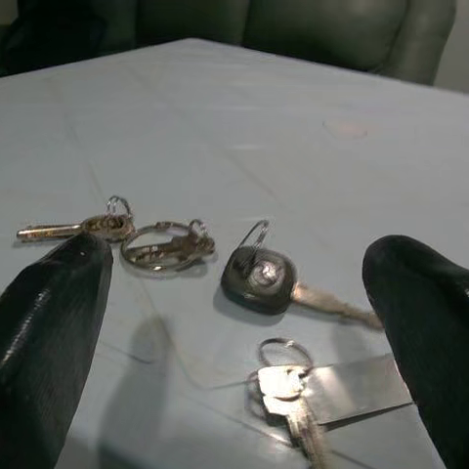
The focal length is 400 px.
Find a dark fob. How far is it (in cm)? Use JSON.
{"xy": [259, 276], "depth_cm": 18.3}
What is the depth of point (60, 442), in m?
0.072
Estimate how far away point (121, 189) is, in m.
0.257
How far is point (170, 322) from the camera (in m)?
0.165
